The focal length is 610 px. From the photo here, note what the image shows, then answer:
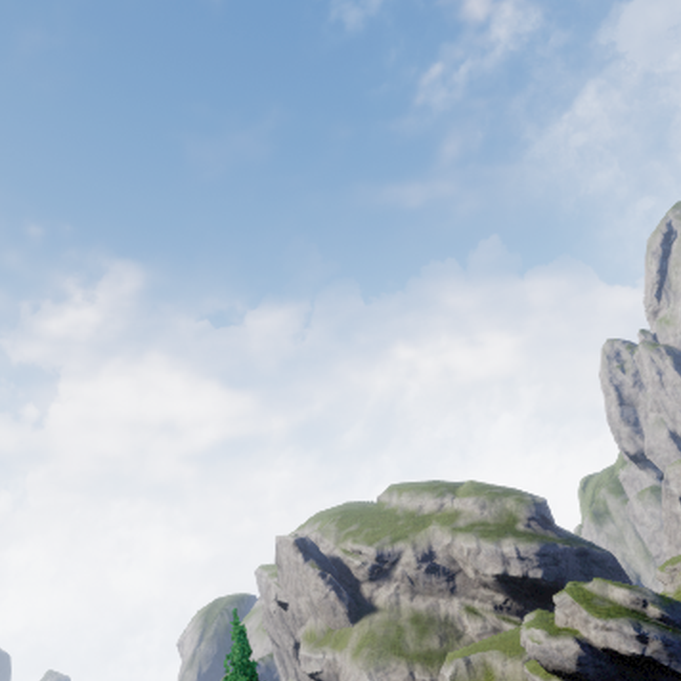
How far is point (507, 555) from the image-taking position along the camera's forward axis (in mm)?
75068

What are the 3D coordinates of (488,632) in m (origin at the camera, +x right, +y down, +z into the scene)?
(15.17, 30.91, 74.67)

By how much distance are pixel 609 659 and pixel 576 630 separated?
9.12 feet

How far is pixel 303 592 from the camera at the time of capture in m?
85.0

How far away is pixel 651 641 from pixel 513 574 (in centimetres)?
2538

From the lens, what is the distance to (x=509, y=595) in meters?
76.4

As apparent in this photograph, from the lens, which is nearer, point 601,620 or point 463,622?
point 601,620

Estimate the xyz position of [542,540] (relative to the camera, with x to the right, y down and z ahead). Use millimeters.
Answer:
(21774, 21635, 76505)

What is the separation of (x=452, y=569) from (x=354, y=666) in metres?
15.6

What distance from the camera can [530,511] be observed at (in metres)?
81.6

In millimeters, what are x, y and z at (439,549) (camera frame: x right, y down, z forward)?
(10957, 24505, 80696)

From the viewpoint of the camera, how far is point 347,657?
76.3 meters

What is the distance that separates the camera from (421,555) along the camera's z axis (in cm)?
8106

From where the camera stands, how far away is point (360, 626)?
78.9 metres

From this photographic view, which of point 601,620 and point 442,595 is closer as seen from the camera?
point 601,620

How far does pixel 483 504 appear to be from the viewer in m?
84.8

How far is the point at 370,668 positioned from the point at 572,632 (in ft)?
91.6

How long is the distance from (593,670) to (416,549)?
105 ft

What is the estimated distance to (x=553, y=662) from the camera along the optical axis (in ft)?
171

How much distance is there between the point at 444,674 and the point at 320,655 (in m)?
20.0
